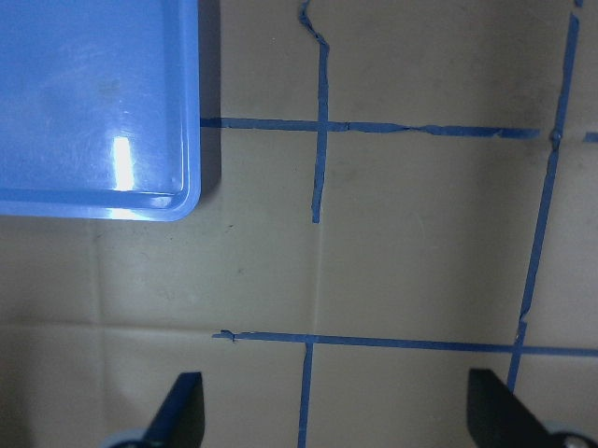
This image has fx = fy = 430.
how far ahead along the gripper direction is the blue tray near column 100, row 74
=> The blue tray: 0.29 metres.
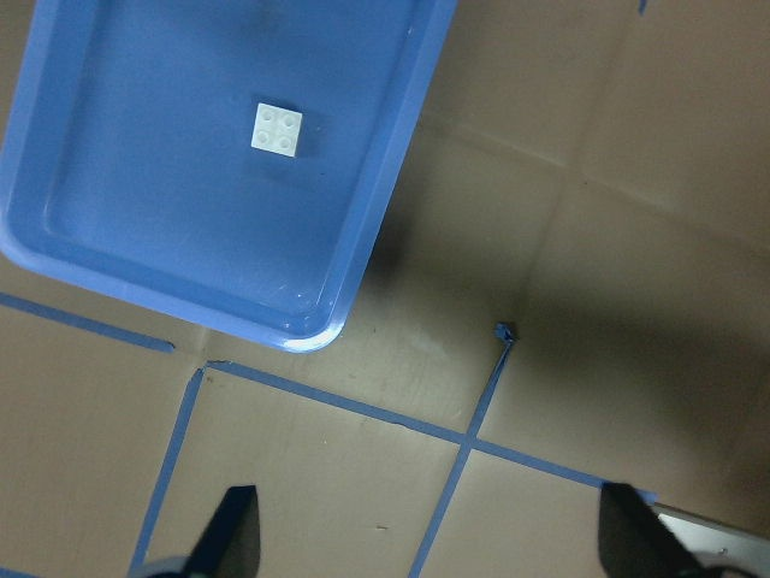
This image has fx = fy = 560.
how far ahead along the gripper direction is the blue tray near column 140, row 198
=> The blue tray: 0.28 metres.
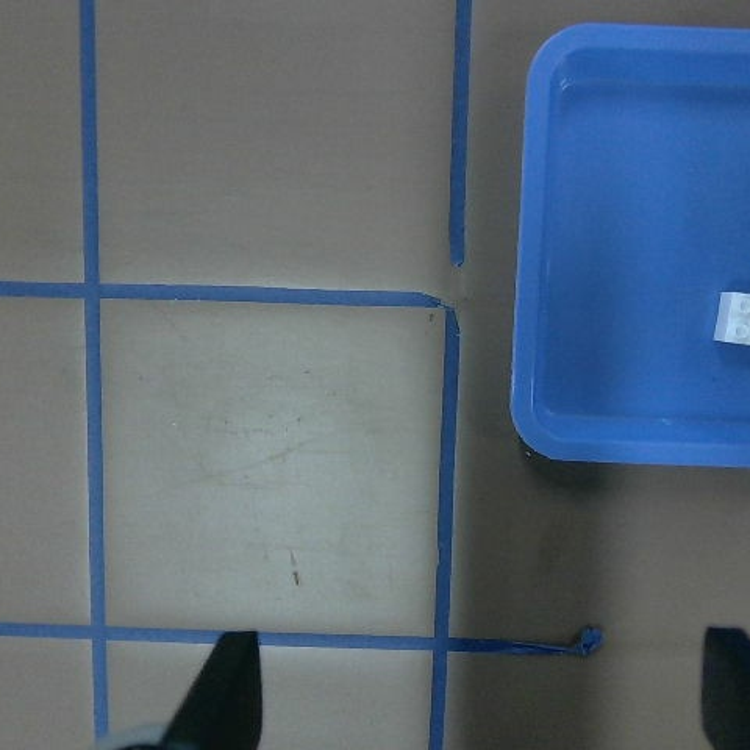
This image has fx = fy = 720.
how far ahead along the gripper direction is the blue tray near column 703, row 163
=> The blue tray: 0.32 metres.
